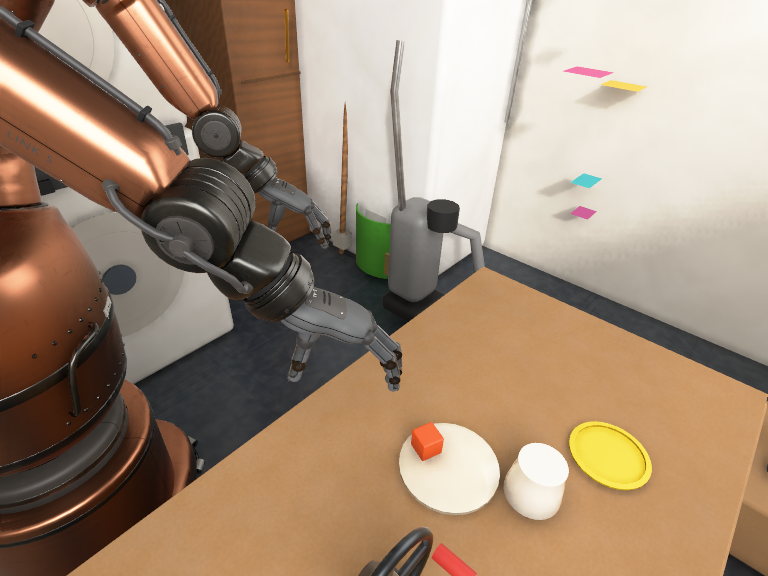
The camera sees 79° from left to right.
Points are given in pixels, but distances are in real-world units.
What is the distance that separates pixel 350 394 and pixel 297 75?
72.23 inches

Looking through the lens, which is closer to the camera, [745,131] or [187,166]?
[187,166]

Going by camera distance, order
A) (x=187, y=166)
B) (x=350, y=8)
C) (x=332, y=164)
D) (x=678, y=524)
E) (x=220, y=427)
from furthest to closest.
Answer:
1. (x=332, y=164)
2. (x=350, y=8)
3. (x=220, y=427)
4. (x=678, y=524)
5. (x=187, y=166)

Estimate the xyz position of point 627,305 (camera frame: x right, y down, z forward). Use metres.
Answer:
(1.155, 0.083, 2.214)

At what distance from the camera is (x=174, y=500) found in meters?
0.64

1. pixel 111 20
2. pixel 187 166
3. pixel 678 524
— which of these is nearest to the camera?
pixel 187 166

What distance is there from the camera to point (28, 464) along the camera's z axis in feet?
2.49

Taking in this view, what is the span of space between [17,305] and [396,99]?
1258 mm

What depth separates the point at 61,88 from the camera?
296mm

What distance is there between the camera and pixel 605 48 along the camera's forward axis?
5.995 feet

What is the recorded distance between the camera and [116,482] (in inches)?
35.44

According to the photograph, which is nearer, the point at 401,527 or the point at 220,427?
the point at 401,527

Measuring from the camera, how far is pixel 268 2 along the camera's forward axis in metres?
1.92

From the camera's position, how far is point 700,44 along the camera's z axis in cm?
163.1

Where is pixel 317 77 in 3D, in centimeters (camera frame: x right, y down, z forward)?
(-30.1, -95.3, 211.2)

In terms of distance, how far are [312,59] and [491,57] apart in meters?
0.79

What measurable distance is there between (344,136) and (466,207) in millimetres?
669

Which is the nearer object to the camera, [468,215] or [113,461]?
[113,461]

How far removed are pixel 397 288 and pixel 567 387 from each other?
1.15 m

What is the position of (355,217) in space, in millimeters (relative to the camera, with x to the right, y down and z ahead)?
(-144, -355, 2350)

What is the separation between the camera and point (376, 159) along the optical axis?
208.4 centimetres

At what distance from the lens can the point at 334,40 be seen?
195.5 centimetres

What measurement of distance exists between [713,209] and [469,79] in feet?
3.53
